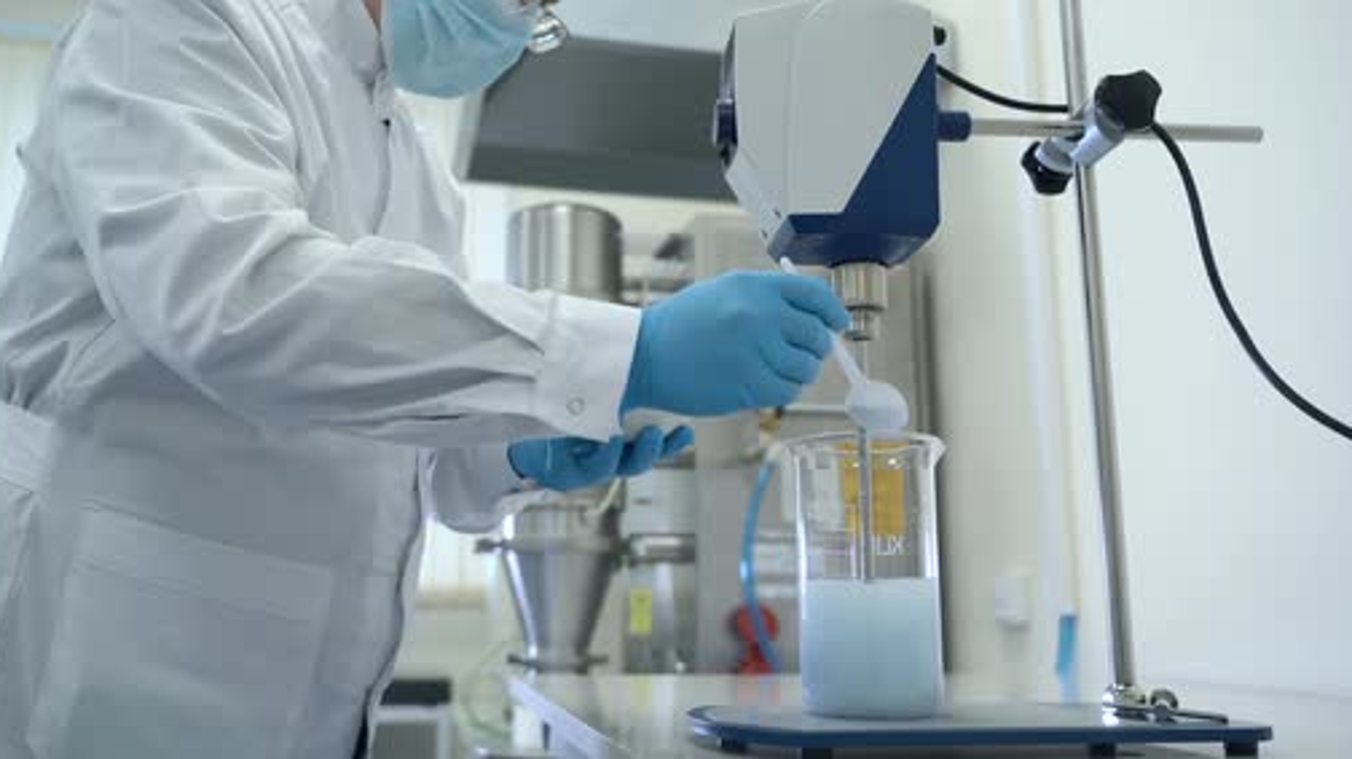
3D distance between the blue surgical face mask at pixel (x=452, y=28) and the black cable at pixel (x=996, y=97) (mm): 459
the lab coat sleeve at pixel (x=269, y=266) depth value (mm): 965
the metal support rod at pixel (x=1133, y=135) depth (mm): 1045
